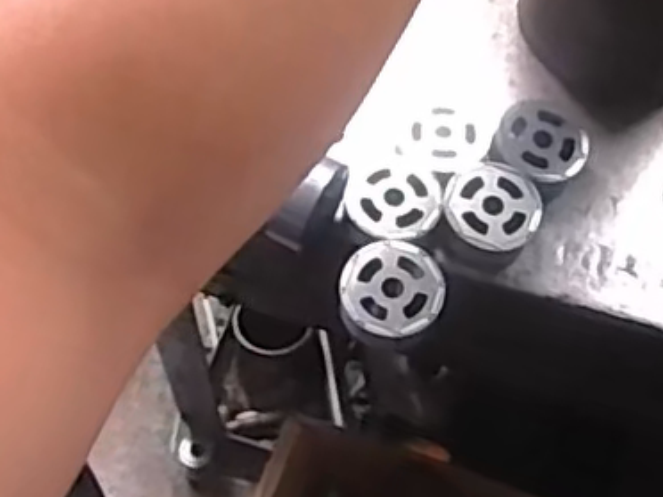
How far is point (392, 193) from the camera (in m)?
0.536
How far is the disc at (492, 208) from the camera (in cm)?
54.5
